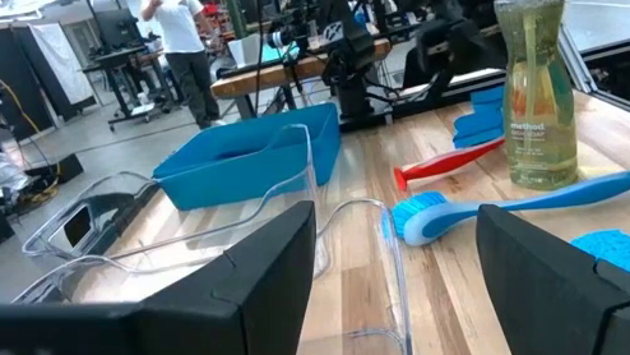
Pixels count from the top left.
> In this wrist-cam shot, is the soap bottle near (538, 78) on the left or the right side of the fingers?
Pretty sure it's right.
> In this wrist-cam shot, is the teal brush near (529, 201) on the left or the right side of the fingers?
Pretty sure it's right.
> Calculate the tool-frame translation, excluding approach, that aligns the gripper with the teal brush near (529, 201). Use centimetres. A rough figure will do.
Shift 15 centimetres right and 12 centimetres down.
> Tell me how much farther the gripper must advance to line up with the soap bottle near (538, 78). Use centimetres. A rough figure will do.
Approximately 30 centimetres.
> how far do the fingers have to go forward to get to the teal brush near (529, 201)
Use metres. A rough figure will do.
Something like 0.26 metres.
